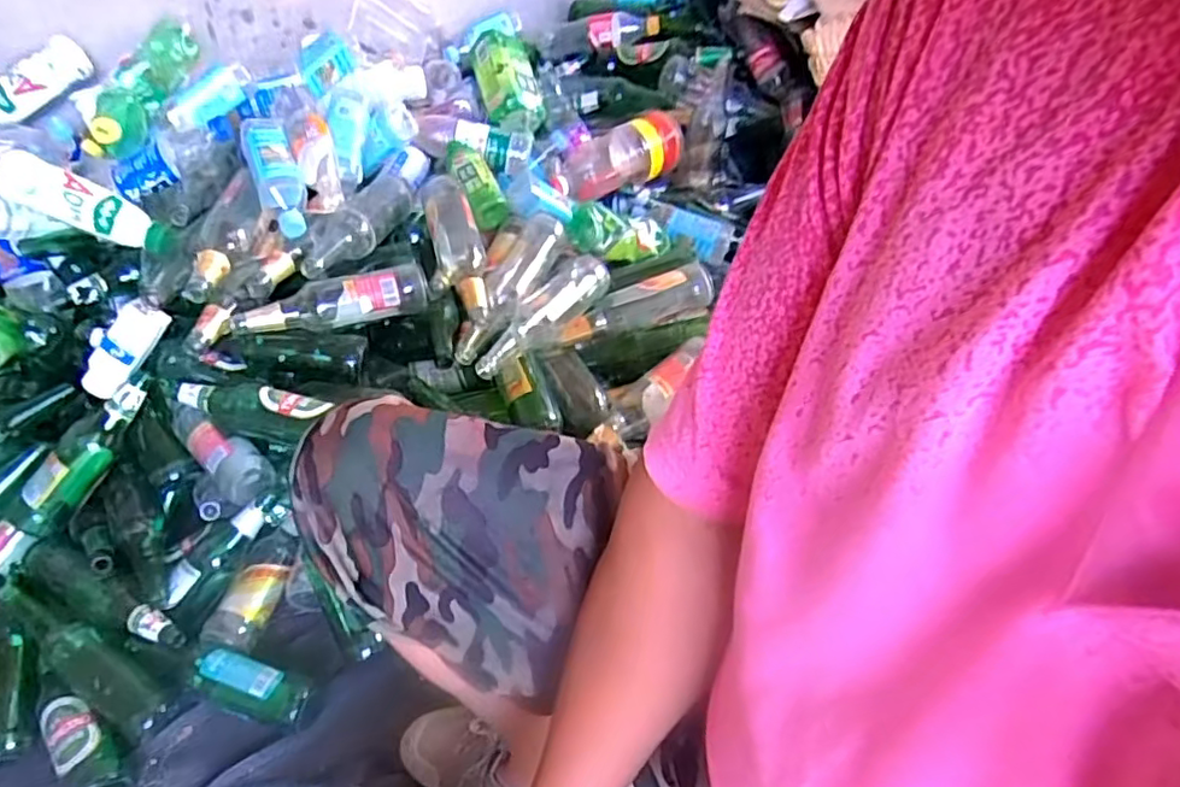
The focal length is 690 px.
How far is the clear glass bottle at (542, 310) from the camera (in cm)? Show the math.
Edge pixels: (475, 365), (605, 265)
True span ≈ 23.5 cm
Span in pixels = √((605 − 475)² + (365 − 265)²) = 164 px
Distance from the camera = focal length × true span ÷ span in pixels = 690 × 23.5 ÷ 164 = 98.9 cm
